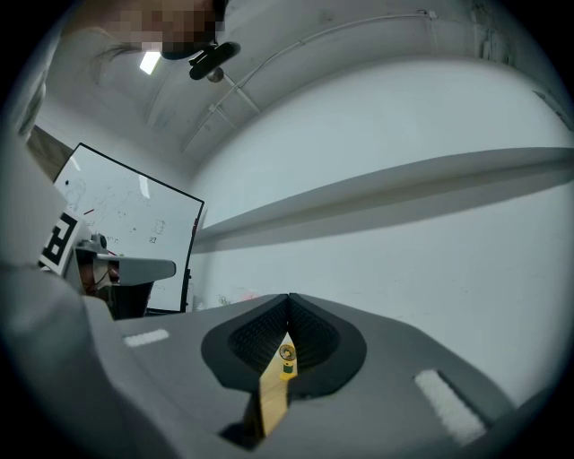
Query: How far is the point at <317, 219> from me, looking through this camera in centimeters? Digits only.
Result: 63.6
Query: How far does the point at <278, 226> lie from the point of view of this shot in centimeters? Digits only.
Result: 75.1
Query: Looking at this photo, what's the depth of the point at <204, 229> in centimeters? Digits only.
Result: 98.4
